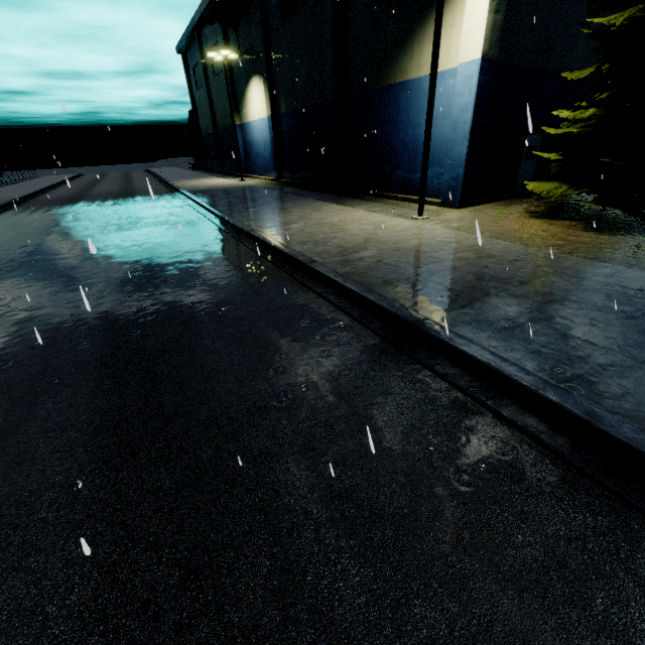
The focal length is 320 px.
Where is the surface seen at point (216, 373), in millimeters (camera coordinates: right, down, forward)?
(-1547, 740, 4691)

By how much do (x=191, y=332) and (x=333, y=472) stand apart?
3847mm

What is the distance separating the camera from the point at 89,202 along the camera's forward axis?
23.5 meters

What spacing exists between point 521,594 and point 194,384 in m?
4.02

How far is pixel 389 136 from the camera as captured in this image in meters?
17.1

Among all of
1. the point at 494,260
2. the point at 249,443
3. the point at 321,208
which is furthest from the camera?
the point at 321,208

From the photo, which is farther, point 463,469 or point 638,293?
point 638,293

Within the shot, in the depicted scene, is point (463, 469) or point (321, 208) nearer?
point (463, 469)

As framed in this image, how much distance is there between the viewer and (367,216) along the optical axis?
12.9m

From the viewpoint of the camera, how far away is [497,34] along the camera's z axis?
458 inches

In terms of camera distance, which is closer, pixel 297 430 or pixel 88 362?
pixel 297 430

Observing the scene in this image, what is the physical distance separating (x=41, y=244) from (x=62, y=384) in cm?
1123

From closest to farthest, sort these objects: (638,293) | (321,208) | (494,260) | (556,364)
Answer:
(556,364) < (638,293) < (494,260) < (321,208)

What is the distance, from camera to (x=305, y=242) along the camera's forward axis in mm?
9828

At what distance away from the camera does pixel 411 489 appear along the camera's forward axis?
9.80 ft

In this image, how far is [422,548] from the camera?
8.36 feet

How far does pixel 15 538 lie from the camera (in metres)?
2.77

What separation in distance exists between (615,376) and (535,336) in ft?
3.37

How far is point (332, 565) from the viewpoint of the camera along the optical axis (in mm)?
2473

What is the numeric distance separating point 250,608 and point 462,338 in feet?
12.8

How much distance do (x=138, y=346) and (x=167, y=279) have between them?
3304 mm

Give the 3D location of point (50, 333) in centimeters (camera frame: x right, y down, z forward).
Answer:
(-508, 20, 603)

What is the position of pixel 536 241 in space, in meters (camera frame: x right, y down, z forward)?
(6.16, -2.33, 9.27)
